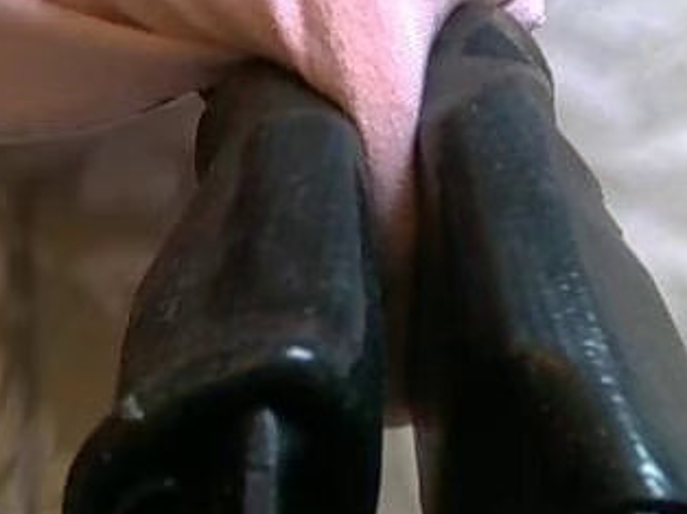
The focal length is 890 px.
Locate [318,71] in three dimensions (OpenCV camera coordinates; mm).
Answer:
(-2, -15, 67)

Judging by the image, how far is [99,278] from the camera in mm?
228

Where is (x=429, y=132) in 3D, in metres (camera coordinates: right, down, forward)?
(0.006, -0.009, 0.066)

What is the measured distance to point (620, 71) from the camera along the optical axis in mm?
248

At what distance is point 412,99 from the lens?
0.067 meters

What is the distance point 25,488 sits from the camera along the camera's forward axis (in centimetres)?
24.3

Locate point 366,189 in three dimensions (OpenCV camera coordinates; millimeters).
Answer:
(2, -5, 63)

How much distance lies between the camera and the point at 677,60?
0.817 feet

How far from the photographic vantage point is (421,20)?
69 mm

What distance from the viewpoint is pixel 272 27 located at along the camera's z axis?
0.232 feet

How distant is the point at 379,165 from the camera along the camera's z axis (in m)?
0.066

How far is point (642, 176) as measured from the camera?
23.5 cm
